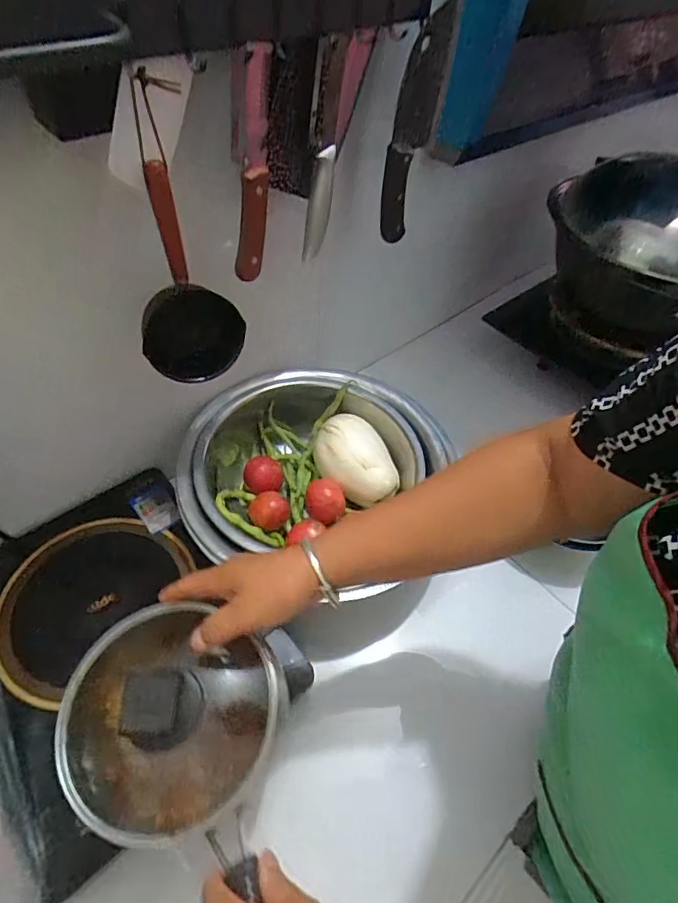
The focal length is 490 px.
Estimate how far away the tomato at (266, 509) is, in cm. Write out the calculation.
Opposite edges: (248, 511), (290, 511)
Actual size ≈ 5.5 cm
Size in the image = 290 − 248 = 42 px
Distance = focal length × actual size ÷ size in the image = 490 × 5.5 ÷ 42 = 64.2 cm
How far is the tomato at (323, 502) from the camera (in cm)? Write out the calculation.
Opposite edges: (325, 478), (325, 526)
Actual size ≈ 6.4 cm
Size in the image = 526 − 478 = 48 px
Distance = focal length × actual size ÷ size in the image = 490 × 6.4 ÷ 48 = 65.3 cm
